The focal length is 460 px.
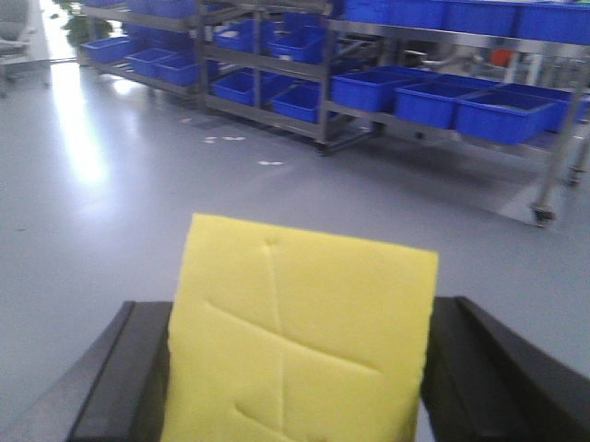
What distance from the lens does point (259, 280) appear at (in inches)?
4.04

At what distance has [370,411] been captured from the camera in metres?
0.10

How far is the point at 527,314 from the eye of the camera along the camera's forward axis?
1.63 m

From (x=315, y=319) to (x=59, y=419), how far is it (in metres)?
0.05

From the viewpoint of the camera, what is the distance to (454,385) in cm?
9.0

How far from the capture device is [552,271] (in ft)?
6.01

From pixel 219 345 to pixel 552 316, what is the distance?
1809mm

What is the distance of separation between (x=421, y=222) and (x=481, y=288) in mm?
501

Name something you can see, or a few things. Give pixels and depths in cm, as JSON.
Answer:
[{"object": "yellow foam block", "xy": [300, 350], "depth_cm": 9.9}]

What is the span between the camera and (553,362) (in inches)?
3.47

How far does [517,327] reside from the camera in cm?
158.6

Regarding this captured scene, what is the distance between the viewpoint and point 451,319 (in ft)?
0.35

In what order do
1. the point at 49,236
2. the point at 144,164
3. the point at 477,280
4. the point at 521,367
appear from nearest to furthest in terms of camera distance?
the point at 521,367 → the point at 477,280 → the point at 49,236 → the point at 144,164

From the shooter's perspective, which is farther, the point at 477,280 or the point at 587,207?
the point at 587,207

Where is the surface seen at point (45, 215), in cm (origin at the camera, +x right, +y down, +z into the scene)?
(-122.3, 4.2, 222.6)

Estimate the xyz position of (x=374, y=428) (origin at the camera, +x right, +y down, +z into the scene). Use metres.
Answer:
(0.016, 0.046, 0.095)

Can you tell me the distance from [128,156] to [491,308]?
7.433ft
